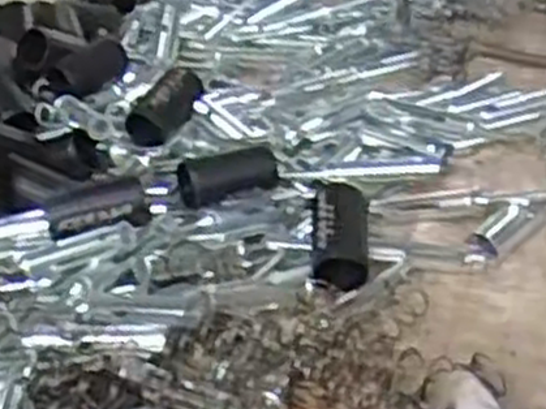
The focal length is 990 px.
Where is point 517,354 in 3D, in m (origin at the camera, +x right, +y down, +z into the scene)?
(0.133, 0.082, 0.556)

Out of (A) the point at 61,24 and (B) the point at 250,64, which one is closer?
(A) the point at 61,24

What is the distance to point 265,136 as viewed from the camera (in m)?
0.74

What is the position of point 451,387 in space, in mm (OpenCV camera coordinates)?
(83, 85, 472)

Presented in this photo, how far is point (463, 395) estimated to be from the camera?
45.8 centimetres

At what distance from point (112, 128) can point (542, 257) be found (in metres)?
0.30

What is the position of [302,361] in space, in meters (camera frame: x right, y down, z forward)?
(0.015, 0.083, 0.528)

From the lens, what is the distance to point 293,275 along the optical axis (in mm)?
628

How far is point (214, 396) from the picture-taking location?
0.50m

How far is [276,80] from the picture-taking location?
0.93m

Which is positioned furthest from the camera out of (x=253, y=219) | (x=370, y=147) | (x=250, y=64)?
(x=250, y=64)

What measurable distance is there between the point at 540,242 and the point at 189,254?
22.8cm

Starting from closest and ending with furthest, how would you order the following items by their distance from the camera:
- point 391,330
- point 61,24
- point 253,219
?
point 391,330
point 253,219
point 61,24

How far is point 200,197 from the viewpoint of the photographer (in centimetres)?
63.7

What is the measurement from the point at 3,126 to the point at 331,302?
26.4 cm

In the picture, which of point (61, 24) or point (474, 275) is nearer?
point (474, 275)

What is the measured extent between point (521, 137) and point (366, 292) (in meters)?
0.25

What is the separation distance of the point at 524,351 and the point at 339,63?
430mm

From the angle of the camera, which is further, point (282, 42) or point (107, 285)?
point (282, 42)

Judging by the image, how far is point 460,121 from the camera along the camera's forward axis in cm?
74.8

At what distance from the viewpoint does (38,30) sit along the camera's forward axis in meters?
0.78

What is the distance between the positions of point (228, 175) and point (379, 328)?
14.7cm

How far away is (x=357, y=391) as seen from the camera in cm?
50.7
